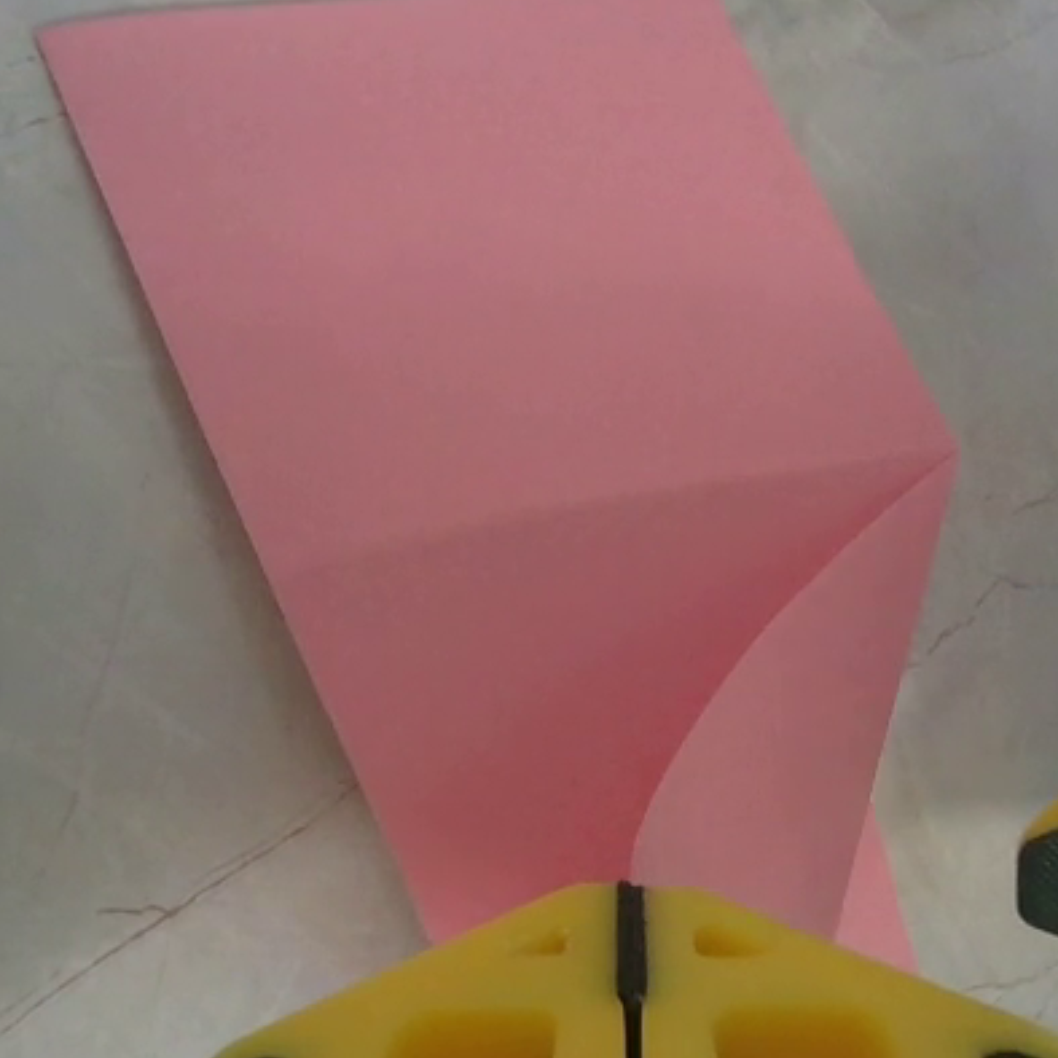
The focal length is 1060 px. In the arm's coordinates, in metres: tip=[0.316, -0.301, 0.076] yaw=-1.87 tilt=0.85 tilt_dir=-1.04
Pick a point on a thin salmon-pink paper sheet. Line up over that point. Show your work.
Thin salmon-pink paper sheet: at (581, 447)
Going straight down, the gripper lands at: (367, 865)
Error right in the image ≈ 0.031 m
Error up in the image ≈ 0.060 m
Image right, in the arm's axes = (cos(yaw), sin(yaw)) = (cos(-1.87), sin(-1.87)) = (-0.295, -0.956)
Image up, in the arm's axes = (-sin(yaw), cos(yaw)) = (0.956, -0.295)
Move = error right * image right + error up * image up = 0.031 * (-0.295, -0.956) + 0.060 * (0.956, -0.295) = (0.048, -0.047) m
Target = tip + move = (0.316, -0.301) + (0.048, -0.047) = (0.364, -0.348) m
Distance to move = sqrt(0.048^2 + (-0.047)^2) = 0.067 m
Lined up already (within 0.02 m)? 0.067 >= 0.02, so no
